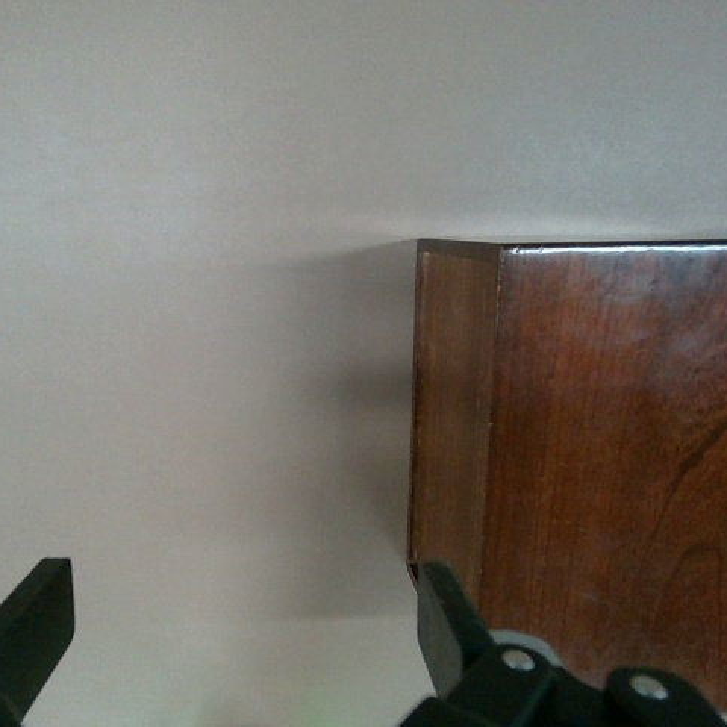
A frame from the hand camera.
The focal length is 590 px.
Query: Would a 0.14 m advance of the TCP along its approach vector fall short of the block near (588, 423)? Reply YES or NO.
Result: YES
